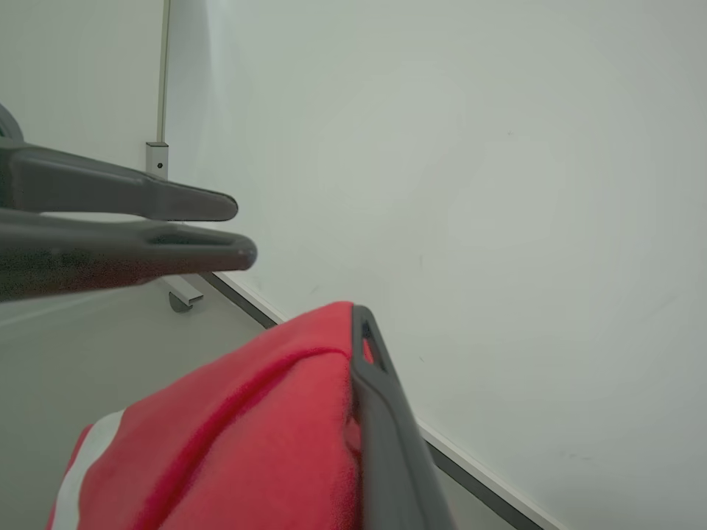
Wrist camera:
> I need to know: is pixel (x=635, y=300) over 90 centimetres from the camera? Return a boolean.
false
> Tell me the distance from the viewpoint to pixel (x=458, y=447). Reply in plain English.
It's about 67.3 centimetres away.
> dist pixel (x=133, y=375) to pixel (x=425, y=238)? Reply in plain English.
They're about 63.4 centimetres apart.
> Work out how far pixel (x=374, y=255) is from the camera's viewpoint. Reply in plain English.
Pixel (x=374, y=255) sits about 69.6 centimetres away.
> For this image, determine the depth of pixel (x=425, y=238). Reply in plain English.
It's 62.9 centimetres away.
